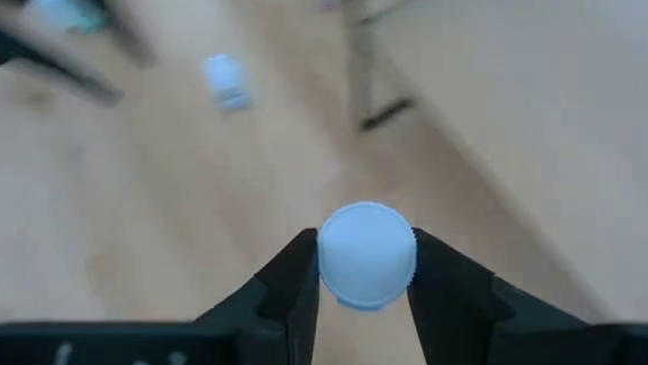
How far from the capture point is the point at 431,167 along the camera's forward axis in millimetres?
382

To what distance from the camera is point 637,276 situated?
202 mm

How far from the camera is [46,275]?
37.5 cm

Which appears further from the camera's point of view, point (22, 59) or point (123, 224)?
point (123, 224)

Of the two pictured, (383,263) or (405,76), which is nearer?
(383,263)

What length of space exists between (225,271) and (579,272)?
0.958 ft

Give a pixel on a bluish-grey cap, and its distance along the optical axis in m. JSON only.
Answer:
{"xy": [365, 254], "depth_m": 0.093}

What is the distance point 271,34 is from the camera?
0.449m

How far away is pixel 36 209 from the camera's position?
0.398 meters

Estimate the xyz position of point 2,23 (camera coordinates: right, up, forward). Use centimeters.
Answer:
(-15.9, 7.9, 17.9)

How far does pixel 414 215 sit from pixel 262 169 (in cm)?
16.6

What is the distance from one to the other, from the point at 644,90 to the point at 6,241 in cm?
58.6

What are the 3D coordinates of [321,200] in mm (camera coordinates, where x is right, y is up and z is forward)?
(-3, -19, 379)

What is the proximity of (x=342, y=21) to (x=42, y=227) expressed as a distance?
415mm

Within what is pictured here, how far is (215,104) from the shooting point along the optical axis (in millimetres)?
424

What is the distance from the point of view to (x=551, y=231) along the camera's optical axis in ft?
0.699

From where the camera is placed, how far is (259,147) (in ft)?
1.322

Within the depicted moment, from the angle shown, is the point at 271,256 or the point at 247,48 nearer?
the point at 271,256
